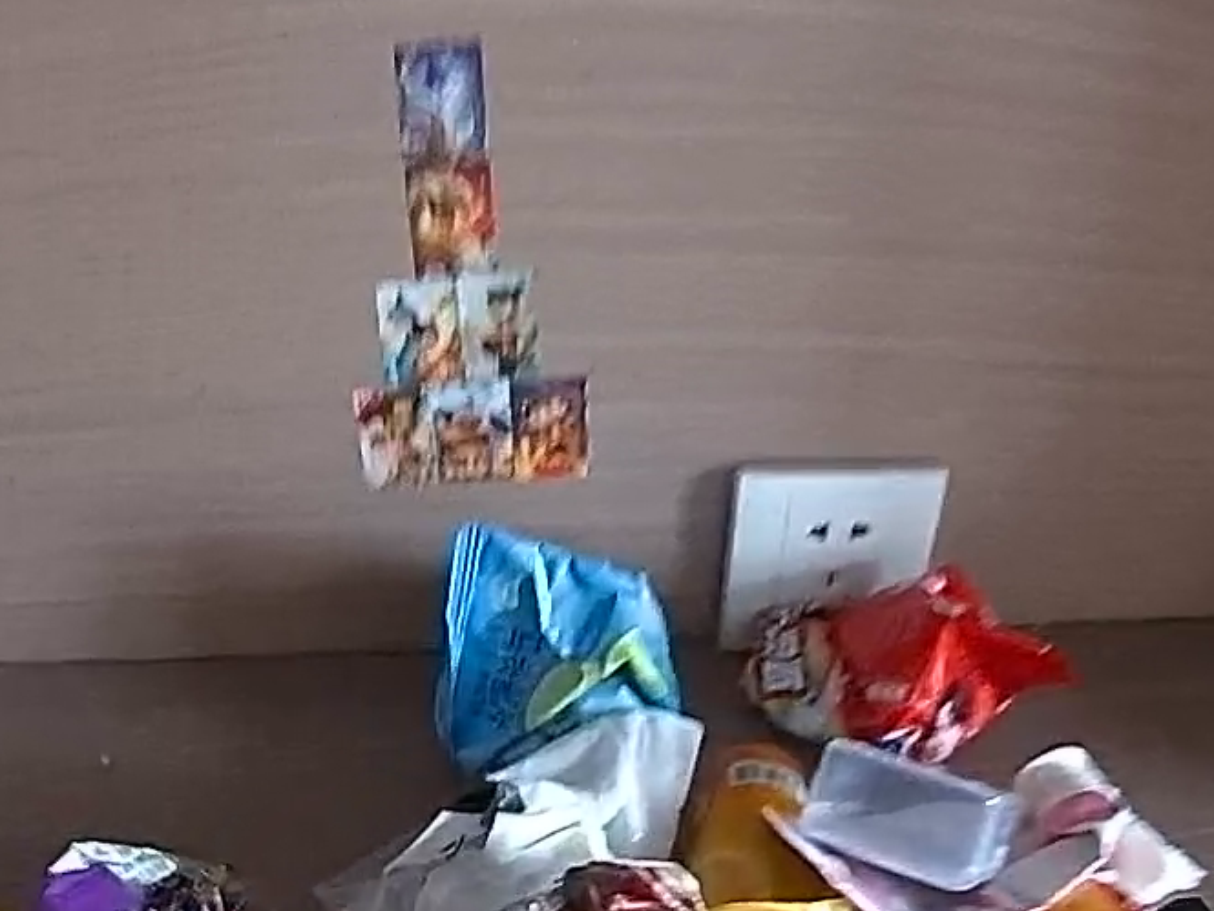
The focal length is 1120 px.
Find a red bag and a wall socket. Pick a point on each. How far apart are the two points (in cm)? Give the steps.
Red bag: at (922, 661), depth ≈ 38.8 cm
Wall socket: at (833, 532), depth ≈ 43.6 cm
Gap in the image plane ≈ 5.5 cm
Depth gap = 43.6 - 38.8 = 4.8 cm
Total distance = √(gap in the image plane² + depth gap²) = √(5.5² + 4.8²) = 7.3 cm
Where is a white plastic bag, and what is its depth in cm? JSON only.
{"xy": [532, 833], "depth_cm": 29.1}
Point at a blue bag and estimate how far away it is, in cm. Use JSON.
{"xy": [546, 650], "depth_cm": 36.1}
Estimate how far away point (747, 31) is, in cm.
32.4
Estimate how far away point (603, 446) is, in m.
0.41
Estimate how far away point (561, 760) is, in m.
0.34
